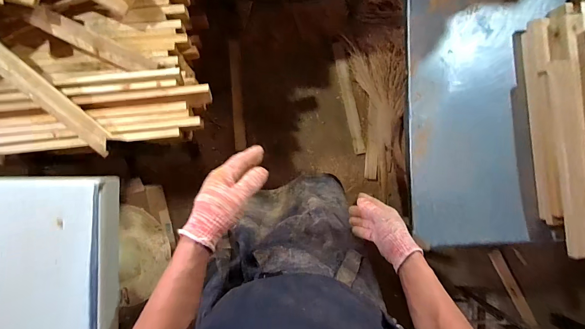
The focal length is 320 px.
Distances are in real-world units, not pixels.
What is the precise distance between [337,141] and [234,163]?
3.216ft

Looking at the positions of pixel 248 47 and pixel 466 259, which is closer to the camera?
pixel 248 47

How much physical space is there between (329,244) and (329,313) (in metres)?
0.299

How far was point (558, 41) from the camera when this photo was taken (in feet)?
2.597

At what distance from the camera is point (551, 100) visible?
76.7 centimetres

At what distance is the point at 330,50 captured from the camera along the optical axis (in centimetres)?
141.7

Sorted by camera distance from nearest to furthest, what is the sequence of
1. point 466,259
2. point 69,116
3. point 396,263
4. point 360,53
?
point 396,263 → point 69,116 → point 360,53 → point 466,259

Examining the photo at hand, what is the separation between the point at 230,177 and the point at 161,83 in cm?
43.4

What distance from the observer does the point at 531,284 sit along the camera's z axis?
154.1cm

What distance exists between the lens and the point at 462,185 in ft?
2.752

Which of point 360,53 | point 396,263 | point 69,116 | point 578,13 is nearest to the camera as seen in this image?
point 396,263

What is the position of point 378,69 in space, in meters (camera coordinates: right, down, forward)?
(0.368, -0.406, 1.362)

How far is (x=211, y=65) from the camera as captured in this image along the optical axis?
4.393ft

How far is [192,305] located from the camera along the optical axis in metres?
0.437

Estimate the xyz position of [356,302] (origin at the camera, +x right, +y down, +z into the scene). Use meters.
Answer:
(0.079, 0.170, 0.394)

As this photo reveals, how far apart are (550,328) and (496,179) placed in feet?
4.051

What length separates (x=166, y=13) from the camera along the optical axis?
82.4 centimetres

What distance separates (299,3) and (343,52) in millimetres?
293

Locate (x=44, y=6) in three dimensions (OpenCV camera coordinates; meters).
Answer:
(-0.582, -0.371, 0.750)

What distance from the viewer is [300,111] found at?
4.711ft

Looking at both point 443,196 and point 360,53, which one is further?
point 360,53

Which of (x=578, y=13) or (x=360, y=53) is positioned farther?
(x=360, y=53)

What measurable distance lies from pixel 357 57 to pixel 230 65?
54.8cm
